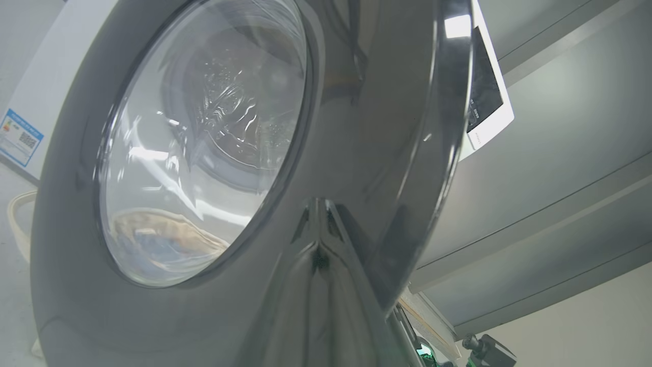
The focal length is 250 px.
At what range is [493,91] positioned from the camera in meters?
0.408

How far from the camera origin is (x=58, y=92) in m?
0.379

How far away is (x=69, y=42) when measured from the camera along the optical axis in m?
0.333

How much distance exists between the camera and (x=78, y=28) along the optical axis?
1.054 ft
